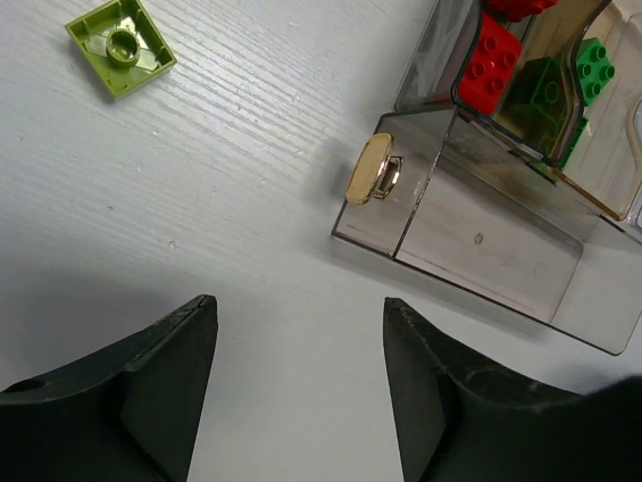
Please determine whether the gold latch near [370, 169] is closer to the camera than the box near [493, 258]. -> yep
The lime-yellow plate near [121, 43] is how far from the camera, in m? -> 0.193 m
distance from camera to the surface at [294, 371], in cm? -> 27.6 cm
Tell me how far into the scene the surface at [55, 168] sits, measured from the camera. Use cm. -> 20.3 cm
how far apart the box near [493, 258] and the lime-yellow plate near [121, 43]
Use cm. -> 27.2 cm
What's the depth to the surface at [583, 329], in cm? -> 34.8 cm
